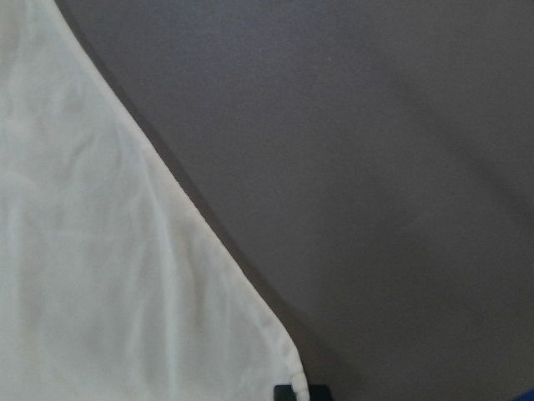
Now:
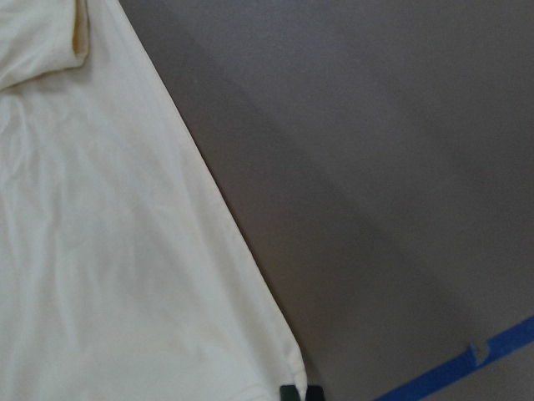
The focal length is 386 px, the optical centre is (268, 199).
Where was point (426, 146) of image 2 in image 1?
[395, 173]
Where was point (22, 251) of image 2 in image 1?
out of view
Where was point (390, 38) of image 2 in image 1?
[354, 42]
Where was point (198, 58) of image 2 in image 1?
[122, 53]
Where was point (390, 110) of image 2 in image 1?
[353, 127]
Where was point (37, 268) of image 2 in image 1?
out of view
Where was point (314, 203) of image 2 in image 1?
[257, 238]
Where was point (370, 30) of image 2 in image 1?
[332, 31]
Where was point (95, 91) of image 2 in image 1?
out of view
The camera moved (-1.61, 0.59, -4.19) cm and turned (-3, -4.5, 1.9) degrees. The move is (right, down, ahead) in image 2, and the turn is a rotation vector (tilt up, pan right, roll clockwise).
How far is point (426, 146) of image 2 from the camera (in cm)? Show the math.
Same point in image 1: (395, 173)
Lens distortion: small
Without the rotation = (395, 173) rotated by (3, 4.5, -1.9) degrees = (429, 147)
Shift in x = 429 - 426 = 3 px, too small to triangulate
Depth by eye ≈ 19.7 cm
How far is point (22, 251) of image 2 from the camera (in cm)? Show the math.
Same point in image 1: out of view, so can't triangulate
Depth by eye ≈ 23.7 cm
